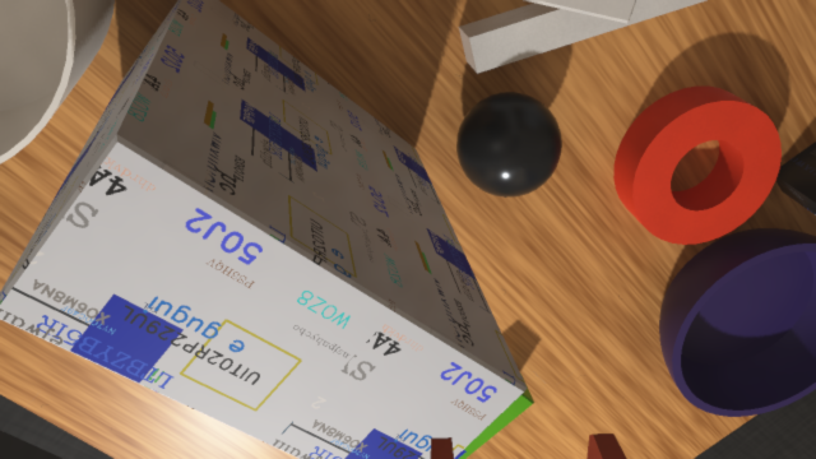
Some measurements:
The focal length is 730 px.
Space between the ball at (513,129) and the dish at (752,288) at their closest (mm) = 96 millimeters
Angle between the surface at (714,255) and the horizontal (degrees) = 72°
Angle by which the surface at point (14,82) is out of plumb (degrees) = 90°
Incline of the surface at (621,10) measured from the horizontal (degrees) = 0°
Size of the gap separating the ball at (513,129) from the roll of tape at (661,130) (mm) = 37 millimeters
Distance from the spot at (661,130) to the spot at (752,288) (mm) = 119 millimeters
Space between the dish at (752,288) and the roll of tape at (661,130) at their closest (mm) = 10 millimeters
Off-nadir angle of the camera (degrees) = 30°
